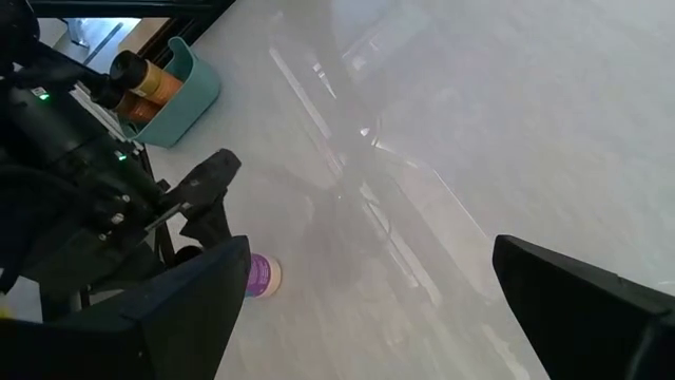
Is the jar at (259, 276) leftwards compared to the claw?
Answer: yes
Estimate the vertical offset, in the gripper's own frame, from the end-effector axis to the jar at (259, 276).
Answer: down by 155 mm
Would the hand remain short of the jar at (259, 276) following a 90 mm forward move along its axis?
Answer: yes
